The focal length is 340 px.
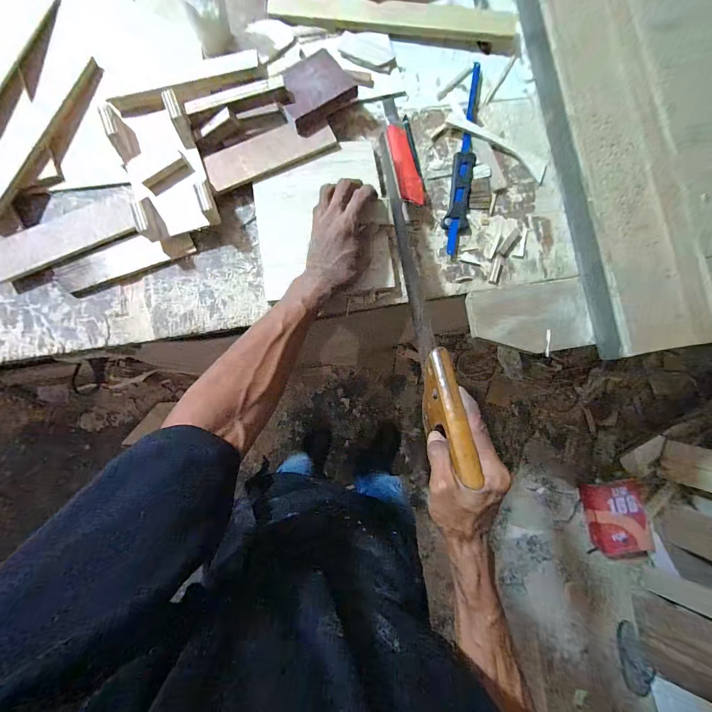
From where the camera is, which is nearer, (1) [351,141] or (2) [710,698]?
(1) [351,141]

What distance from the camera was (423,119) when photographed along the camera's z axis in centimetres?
51.1

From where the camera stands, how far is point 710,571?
141.0cm

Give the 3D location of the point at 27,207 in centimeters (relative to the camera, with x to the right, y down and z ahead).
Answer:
(-43.1, -19.5, 44.7)

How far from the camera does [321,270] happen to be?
407 millimetres

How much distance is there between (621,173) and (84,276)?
0.773 m

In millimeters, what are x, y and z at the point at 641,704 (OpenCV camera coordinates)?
(1093, 1335, 1307)

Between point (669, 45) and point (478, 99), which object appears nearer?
point (478, 99)

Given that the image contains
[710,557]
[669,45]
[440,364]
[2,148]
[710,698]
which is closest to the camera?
[440,364]

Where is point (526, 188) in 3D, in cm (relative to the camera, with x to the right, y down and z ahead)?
(25.5, -25.2, 51.2)

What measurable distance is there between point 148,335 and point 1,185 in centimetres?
25.9

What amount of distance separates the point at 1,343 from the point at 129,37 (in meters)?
0.465

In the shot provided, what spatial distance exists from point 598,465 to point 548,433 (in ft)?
0.659

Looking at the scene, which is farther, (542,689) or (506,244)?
(542,689)

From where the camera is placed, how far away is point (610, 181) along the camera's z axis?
1.669ft

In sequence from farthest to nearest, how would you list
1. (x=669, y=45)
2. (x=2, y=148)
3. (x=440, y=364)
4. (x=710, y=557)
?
(x=710, y=557)
(x=669, y=45)
(x=2, y=148)
(x=440, y=364)

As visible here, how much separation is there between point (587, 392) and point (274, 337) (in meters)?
1.429

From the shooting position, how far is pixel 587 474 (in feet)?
4.295

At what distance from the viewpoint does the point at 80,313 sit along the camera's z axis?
449 millimetres

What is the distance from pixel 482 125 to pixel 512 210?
14.1 centimetres

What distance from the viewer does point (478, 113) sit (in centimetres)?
52.0

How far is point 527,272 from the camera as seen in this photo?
0.498 metres

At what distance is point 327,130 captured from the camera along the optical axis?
46.6 cm
